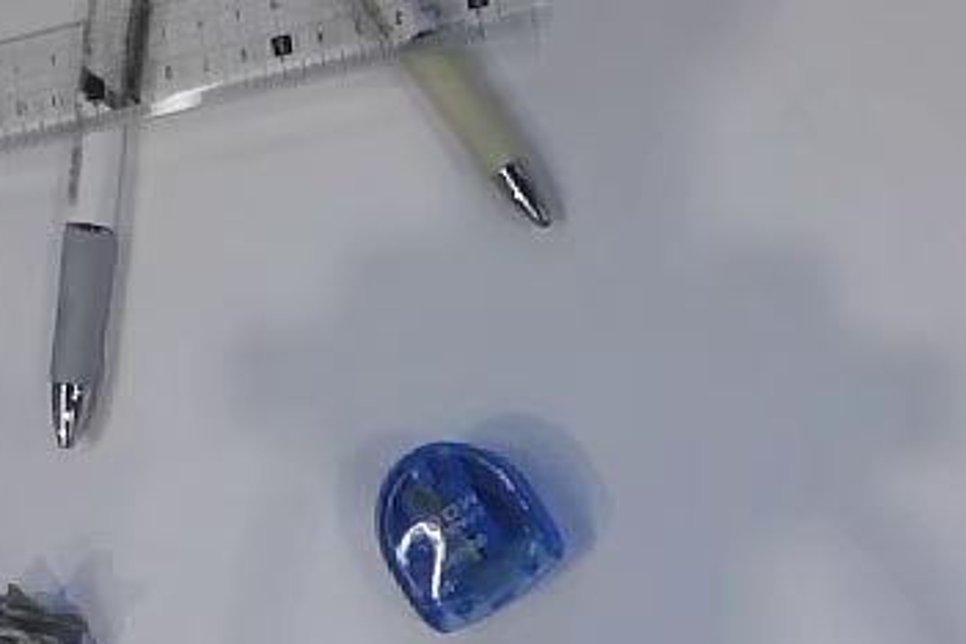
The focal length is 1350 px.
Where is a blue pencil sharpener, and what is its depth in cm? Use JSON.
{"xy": [469, 538], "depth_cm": 30.3}
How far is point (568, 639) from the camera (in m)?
0.314
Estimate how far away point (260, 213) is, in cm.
33.8
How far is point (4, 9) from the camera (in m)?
0.357
